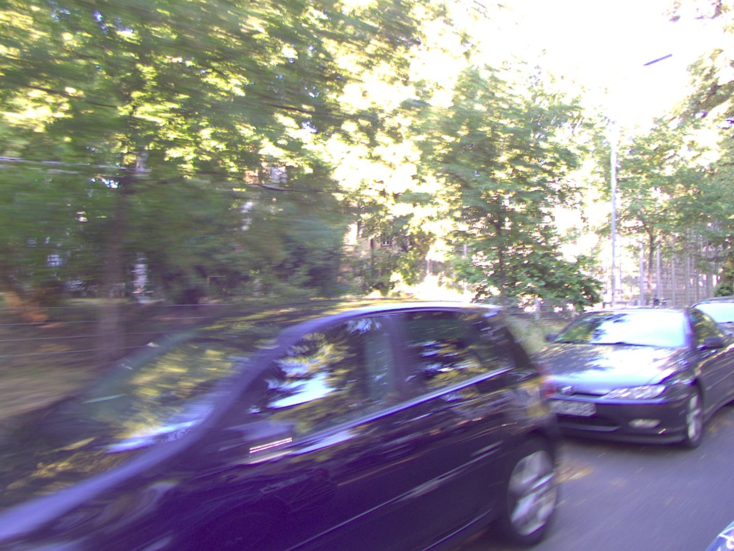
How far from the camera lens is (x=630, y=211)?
59.6ft

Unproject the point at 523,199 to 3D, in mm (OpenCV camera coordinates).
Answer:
(3029, -1429, 10366)

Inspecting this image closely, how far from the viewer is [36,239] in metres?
6.60

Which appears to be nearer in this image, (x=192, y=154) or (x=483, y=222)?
(x=192, y=154)

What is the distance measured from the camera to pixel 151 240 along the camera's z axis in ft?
22.8

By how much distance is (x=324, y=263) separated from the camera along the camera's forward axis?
9854 mm

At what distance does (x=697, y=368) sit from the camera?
529cm

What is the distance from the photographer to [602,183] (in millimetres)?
17088

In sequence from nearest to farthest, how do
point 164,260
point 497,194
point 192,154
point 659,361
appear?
1. point 192,154
2. point 659,361
3. point 164,260
4. point 497,194

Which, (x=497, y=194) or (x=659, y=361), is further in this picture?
(x=497, y=194)

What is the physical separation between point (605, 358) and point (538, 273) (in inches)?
562

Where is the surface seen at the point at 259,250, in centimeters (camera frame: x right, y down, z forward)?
(-122, -27, 575)

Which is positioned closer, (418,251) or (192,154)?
(192,154)

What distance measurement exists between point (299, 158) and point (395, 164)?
3.91 ft

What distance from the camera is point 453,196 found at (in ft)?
36.9

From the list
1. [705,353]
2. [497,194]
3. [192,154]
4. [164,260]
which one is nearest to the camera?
[192,154]

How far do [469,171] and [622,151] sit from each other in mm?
9051

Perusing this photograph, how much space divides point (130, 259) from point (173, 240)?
37.5 inches

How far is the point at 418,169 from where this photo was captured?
462 inches

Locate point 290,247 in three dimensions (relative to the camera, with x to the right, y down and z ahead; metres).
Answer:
(-1.50, -0.53, 9.93)

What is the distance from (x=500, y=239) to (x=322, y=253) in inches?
141

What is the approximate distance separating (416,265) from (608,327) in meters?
27.0

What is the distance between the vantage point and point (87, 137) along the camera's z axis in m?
5.28
